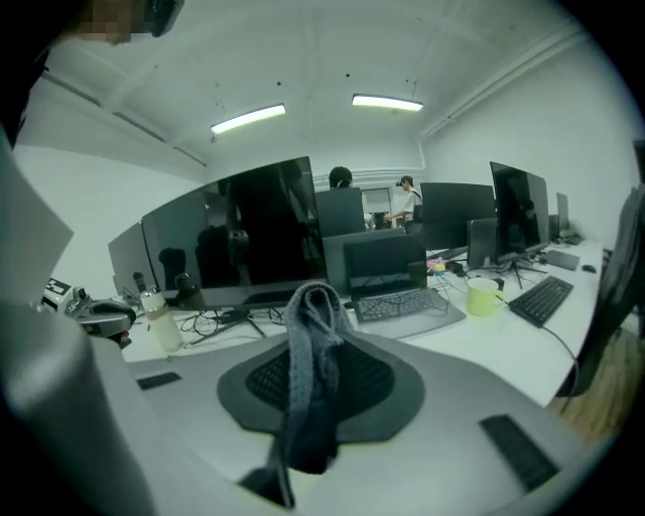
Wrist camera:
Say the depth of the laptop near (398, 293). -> Estimated at 49.0 cm.
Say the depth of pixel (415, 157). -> Estimated at 287.1 cm.
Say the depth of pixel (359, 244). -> Estimated at 50.6 cm.
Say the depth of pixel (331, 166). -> Estimated at 292.7 cm.
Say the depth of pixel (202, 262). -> Estimated at 36.0 cm.
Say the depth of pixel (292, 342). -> Estimated at 8.3 cm.
